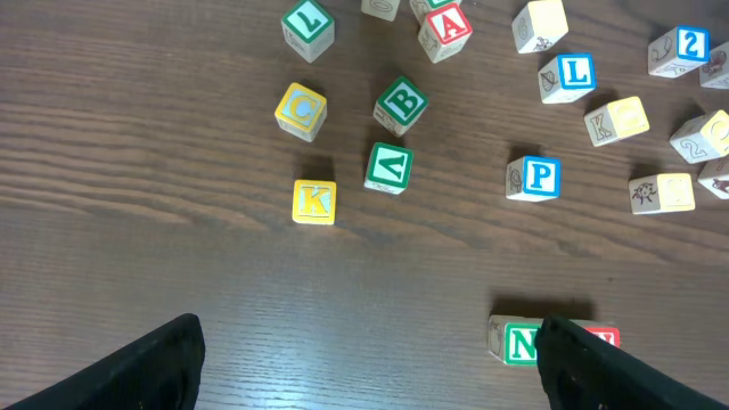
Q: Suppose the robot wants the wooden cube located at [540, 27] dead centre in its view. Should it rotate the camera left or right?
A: right
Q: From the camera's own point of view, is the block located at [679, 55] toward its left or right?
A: right
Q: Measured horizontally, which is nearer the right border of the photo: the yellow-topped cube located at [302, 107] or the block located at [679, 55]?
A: the block
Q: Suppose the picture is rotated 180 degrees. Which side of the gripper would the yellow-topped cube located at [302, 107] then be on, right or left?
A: right
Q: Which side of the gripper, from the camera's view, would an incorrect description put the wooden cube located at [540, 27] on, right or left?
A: left
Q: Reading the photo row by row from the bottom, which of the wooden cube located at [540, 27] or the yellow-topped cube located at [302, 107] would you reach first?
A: the yellow-topped cube
